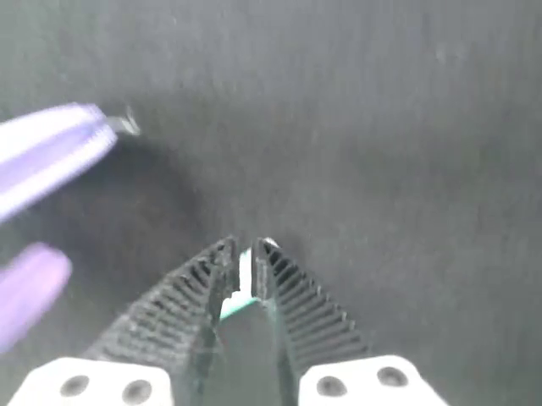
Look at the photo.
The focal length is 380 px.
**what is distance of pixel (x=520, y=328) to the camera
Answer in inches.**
7.5 in

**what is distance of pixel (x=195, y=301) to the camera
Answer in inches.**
4.1 in

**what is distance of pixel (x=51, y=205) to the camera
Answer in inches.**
8.6 in

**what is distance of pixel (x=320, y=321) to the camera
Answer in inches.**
3.8 in

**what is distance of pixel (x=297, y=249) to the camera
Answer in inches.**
7.9 in

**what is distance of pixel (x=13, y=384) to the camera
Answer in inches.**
9.3 in

